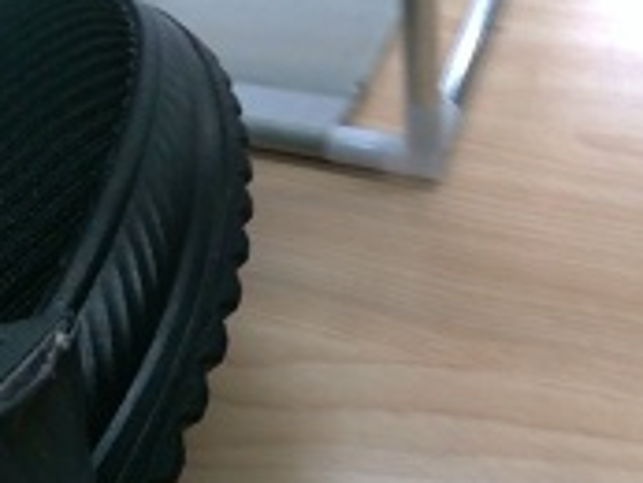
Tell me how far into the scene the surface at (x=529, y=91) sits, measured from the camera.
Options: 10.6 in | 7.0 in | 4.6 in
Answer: 10.6 in
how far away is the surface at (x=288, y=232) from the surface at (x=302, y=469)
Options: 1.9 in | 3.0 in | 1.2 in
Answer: 3.0 in
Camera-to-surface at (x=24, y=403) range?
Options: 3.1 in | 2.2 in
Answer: 3.1 in
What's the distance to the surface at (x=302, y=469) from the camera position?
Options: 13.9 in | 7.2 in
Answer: 7.2 in
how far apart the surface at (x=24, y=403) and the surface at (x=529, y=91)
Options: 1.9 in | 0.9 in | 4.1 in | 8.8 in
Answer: 8.8 in
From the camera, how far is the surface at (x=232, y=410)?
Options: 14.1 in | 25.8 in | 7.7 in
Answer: 7.7 in
